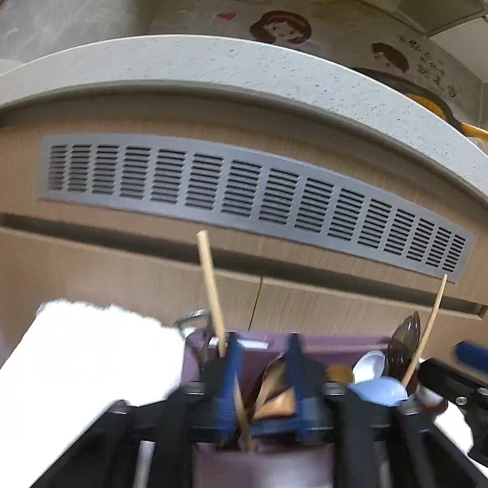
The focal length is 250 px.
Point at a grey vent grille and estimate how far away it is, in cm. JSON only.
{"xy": [252, 192], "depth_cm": 23.7}
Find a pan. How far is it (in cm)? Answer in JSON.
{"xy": [437, 106], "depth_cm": 32.6}
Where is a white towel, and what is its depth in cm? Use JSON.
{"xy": [76, 365], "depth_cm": 19.8}
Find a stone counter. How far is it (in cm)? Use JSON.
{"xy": [219, 65], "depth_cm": 16.2}
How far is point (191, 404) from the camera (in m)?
0.078
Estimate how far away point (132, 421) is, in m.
0.070
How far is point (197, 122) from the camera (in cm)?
20.4
